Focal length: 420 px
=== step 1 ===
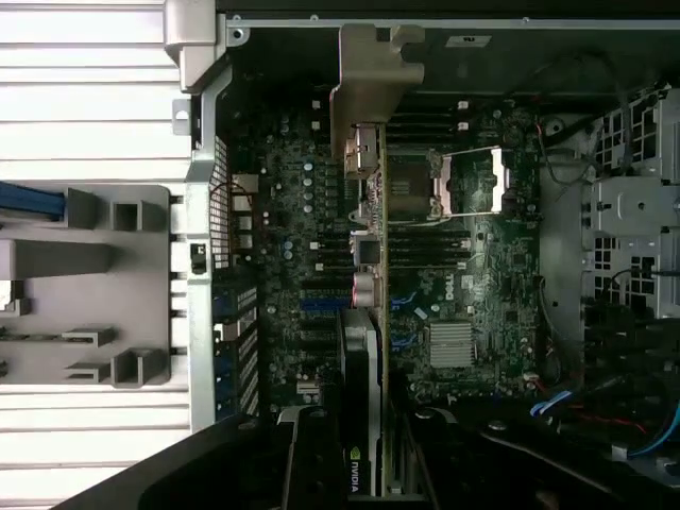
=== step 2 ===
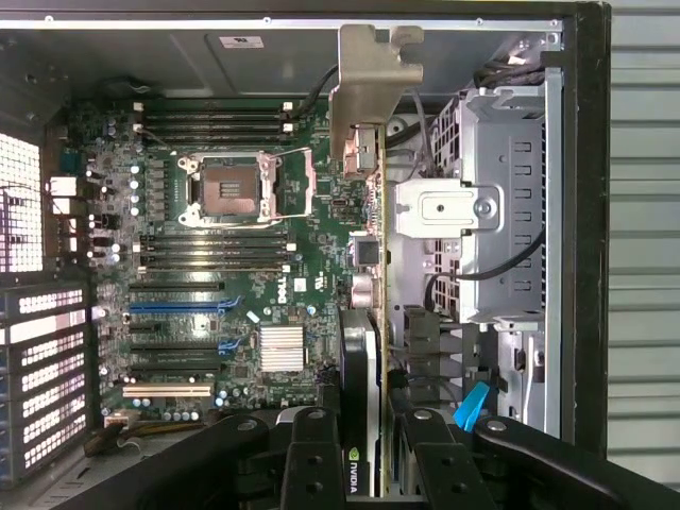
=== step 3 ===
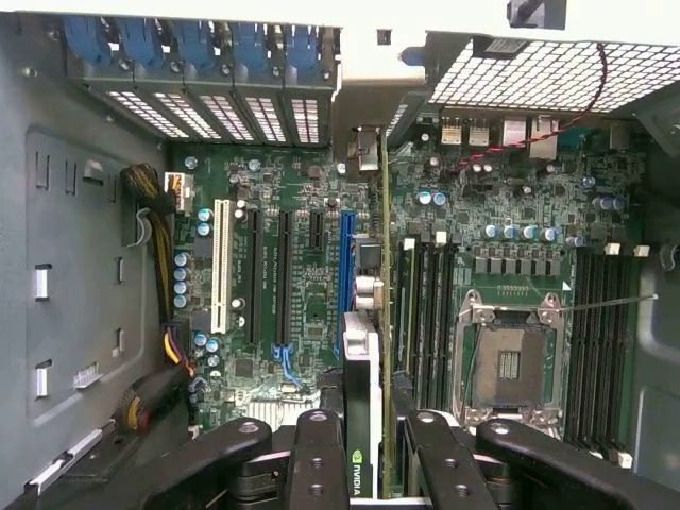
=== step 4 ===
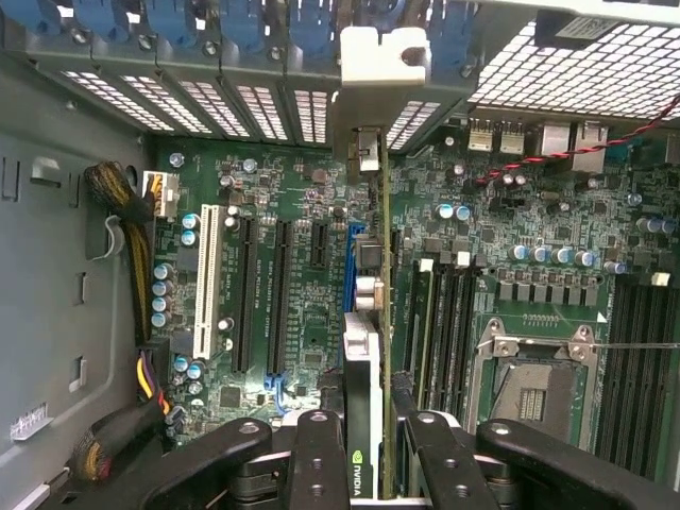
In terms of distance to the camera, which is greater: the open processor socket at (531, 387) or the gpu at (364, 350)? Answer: The open processor socket.
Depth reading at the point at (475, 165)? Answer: 9.6 inches.
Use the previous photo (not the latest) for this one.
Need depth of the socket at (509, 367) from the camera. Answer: 11.3 inches.
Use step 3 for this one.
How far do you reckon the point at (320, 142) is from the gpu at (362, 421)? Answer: 7.3 inches.
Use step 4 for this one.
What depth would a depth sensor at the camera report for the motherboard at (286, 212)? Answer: 9.5 inches.
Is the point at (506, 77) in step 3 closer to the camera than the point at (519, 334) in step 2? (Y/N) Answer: Y.
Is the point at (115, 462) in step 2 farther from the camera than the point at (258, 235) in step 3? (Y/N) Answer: Y.
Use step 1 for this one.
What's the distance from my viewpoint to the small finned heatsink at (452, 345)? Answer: 16.5 inches.
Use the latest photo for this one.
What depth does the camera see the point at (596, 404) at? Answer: 10.0 inches.
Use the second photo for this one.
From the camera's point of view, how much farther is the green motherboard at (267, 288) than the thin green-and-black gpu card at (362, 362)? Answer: 11.3 inches.
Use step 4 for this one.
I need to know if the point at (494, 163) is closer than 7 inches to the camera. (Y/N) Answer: N.
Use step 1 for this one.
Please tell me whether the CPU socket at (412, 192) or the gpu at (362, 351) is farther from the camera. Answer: The CPU socket.
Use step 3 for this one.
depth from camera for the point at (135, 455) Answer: 7.6 inches.
